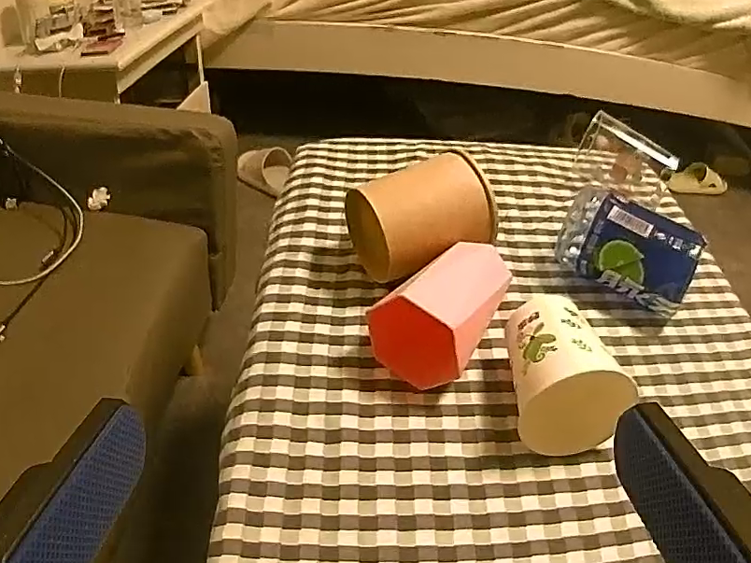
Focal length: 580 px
[request] Would the blue wrapped pack appear on the right or left if this photo were shown mirrored?
[reply] left
[request] Starting from the centre of the picture, which direction leads toward the blue wrapped pack, right or left?
[reply] right
[request] If a sideways scanning beam hits the pink cup at (442,315) after the white cup at (565,372), is it travelling toward the left or right?
[reply] left
[request] To approach the white cup at (565,372) from the side away from the pink cup at (442,315), do I come in from the left or right, in the camera view?
[reply] right
[request] When handing tools across in bottom-to-top image order, which of the brown paper cup at (421,216) or the white cup at (565,372) passes over first?
[reply] the white cup
